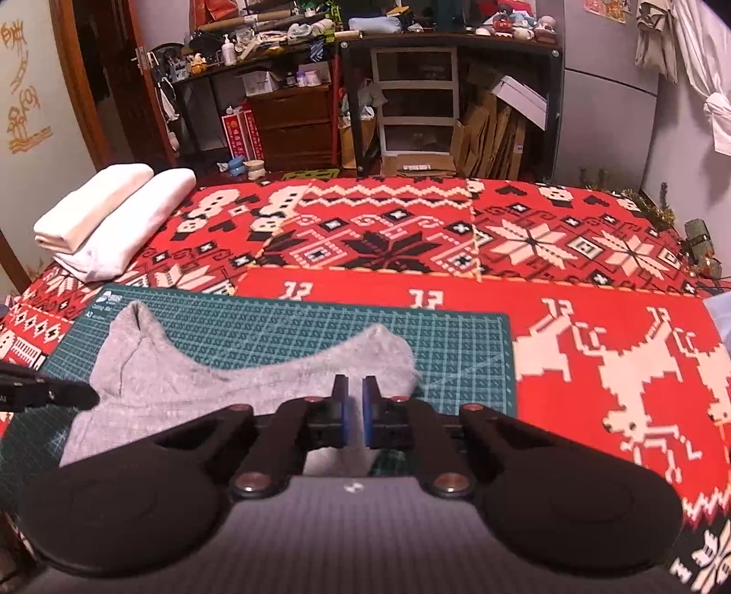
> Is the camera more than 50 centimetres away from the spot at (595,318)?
no
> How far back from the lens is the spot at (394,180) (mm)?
454 millimetres
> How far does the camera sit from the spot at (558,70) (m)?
0.990 metres
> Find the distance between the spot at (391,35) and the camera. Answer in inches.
44.7 inches
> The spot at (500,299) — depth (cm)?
26.1 centimetres
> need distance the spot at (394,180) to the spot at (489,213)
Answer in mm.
151 millimetres
